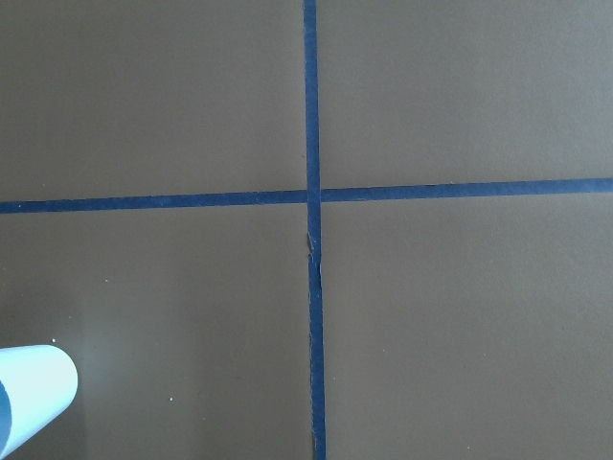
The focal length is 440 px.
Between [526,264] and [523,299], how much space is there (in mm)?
26

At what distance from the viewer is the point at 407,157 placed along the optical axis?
0.338 meters

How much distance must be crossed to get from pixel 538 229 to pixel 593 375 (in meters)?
0.112

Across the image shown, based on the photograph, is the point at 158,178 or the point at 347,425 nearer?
the point at 347,425

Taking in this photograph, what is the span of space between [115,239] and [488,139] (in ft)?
0.992

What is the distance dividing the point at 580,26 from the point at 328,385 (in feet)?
1.084

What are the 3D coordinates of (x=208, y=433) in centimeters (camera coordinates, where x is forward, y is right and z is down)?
(34.5, -7.7, 16.0)

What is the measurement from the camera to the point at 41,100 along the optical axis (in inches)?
14.55

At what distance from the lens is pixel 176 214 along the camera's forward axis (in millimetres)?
354

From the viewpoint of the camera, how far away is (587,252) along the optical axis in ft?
1.061

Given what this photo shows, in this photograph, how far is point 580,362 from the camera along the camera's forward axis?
0.321m

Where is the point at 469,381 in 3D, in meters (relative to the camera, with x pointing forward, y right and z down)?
(0.328, 0.120, 0.113)

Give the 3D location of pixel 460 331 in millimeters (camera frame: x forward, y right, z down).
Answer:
(330, 113, 76)

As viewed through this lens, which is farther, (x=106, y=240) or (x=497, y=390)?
(x=106, y=240)

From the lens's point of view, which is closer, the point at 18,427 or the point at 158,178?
the point at 18,427

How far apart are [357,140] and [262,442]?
24.4 centimetres

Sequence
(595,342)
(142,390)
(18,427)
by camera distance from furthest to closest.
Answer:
(142,390), (595,342), (18,427)

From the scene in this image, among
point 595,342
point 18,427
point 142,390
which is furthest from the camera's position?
point 142,390

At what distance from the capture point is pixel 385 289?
13.23 inches

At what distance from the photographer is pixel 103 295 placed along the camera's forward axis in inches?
14.08

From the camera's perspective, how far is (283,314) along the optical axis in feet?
1.125

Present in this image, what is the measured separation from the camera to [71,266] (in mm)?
361

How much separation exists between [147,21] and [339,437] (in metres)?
0.364
